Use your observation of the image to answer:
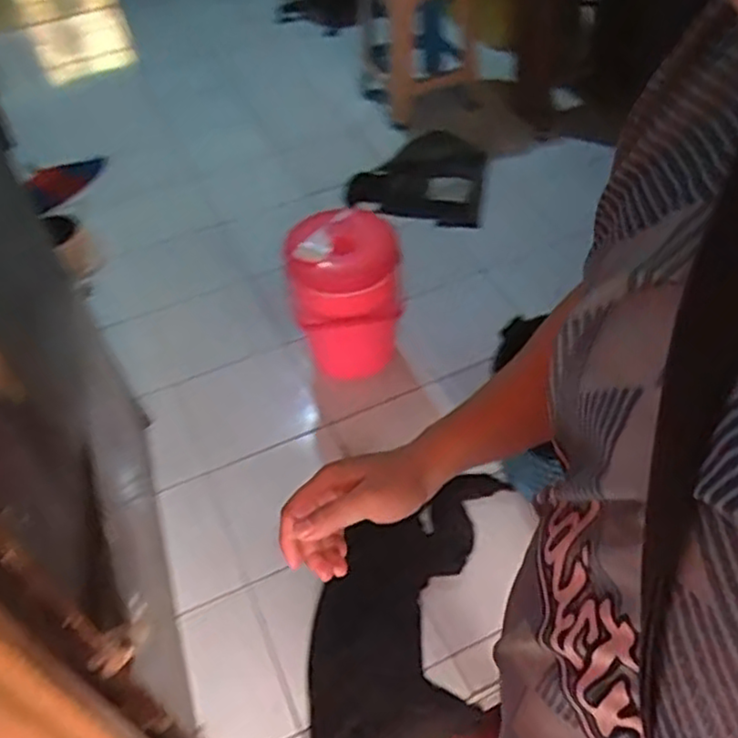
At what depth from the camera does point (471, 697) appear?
1267 millimetres

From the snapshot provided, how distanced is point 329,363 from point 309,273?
0.256m

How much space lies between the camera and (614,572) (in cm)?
27.0

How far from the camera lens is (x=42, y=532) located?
769mm

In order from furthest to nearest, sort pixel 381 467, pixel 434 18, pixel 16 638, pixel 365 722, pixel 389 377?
pixel 434 18, pixel 389 377, pixel 365 722, pixel 16 638, pixel 381 467

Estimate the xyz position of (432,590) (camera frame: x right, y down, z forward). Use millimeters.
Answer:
(120, 420, 1317)

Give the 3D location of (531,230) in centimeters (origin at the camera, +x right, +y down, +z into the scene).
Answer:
(50.1, -42.8, 214.3)

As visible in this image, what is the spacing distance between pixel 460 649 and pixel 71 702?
77.3cm

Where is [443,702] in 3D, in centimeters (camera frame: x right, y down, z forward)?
(13.5, 60.7, 126.4)

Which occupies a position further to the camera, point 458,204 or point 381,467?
point 458,204

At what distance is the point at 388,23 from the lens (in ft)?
7.627

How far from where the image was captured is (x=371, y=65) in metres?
2.381

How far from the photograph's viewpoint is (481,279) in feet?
6.878

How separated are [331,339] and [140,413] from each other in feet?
1.643

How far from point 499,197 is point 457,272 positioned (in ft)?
1.019

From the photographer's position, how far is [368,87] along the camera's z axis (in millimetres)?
2602

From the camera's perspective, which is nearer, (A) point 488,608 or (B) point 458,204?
(A) point 488,608

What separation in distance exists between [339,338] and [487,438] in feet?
3.550

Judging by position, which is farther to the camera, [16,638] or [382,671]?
[382,671]

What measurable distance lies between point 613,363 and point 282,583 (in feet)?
4.214

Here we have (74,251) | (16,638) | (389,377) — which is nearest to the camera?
(16,638)

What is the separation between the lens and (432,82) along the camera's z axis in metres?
2.426

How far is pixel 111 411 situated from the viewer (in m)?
1.575
